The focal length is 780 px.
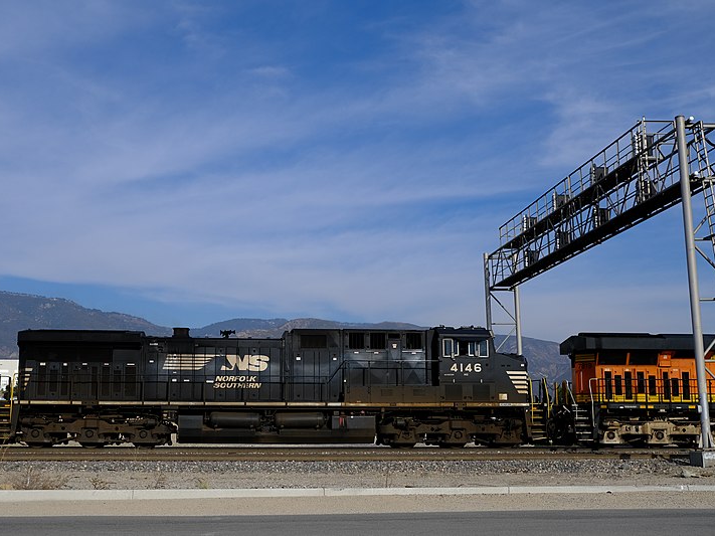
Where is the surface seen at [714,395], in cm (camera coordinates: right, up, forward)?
(1106, -396, 2399)

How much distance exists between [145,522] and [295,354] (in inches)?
537

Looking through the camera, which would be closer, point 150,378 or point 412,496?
point 412,496

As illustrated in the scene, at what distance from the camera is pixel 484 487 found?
1335 centimetres

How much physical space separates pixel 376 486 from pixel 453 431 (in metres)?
8.95

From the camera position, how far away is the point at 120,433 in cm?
2185

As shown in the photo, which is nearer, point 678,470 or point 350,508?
point 350,508

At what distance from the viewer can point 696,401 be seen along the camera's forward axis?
23354 mm

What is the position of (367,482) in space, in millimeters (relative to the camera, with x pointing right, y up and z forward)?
(190, -4045, 14678)

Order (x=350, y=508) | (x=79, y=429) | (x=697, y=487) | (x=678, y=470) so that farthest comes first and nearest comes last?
(x=79, y=429) > (x=678, y=470) > (x=697, y=487) > (x=350, y=508)

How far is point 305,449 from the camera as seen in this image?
2264 cm

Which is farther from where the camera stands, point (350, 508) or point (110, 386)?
point (110, 386)

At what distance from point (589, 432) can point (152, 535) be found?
1688 cm

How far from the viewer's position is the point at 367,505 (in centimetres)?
1116

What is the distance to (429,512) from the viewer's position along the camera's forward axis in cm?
1050

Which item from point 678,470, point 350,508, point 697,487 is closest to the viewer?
point 350,508

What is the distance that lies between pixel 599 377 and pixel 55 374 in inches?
644

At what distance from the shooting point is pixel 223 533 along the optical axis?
886 centimetres

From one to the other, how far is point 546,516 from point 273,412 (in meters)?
13.3

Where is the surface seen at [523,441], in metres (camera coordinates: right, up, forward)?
(4.86, -5.10, 22.73)

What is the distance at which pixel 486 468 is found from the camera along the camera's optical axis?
17.2m

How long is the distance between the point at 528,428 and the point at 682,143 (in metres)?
9.05

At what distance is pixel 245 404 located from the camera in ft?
72.5
